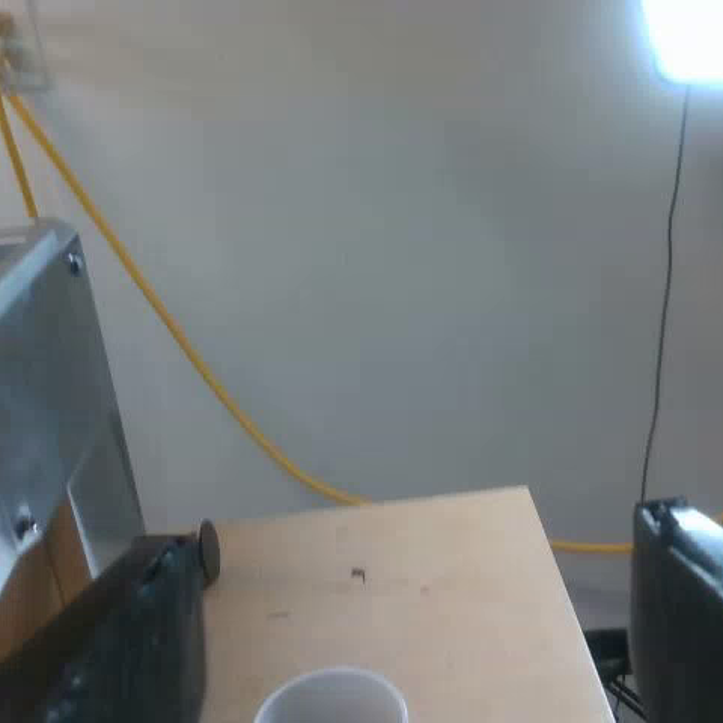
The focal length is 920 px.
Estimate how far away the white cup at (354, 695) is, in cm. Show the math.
Actual span ≈ 6.9 cm
Edge pixels: (271, 695), (401, 695)
Apparent span = 401 − 271 = 130 px
Depth = focal length × actual span ÷ apparent span = 920 × 6.9 ÷ 130 = 48.8 cm
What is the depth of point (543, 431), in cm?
139.0
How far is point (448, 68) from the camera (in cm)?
116.9
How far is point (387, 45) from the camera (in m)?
1.154
